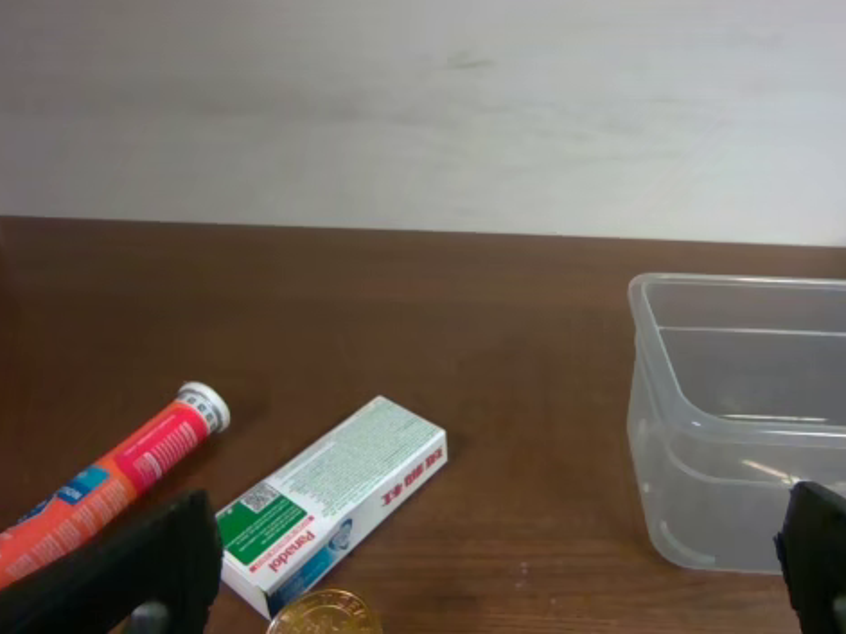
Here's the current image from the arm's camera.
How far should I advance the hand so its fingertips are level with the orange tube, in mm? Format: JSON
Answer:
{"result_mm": 136}
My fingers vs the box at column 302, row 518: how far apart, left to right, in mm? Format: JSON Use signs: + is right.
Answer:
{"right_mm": -94}
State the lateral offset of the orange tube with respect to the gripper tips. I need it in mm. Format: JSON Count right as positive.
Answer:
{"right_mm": -200}
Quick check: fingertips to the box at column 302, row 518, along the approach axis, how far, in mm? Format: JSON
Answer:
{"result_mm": 128}
